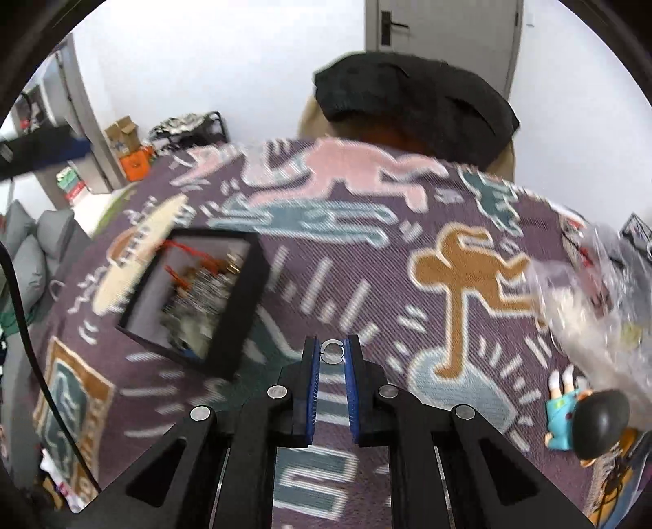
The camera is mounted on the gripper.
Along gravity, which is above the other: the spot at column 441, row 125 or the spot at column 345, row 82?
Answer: The spot at column 345, row 82
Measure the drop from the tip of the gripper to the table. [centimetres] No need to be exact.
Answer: 7 cm
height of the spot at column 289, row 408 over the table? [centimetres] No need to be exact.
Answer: 11 cm
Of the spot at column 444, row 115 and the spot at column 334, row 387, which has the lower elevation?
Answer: The spot at column 334, row 387
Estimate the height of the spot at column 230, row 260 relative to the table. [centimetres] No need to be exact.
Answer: 2 cm
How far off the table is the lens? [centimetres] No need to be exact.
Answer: 20 cm
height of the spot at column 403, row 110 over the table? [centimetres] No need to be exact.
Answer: 3 cm
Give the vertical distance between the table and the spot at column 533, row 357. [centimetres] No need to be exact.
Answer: 0 cm
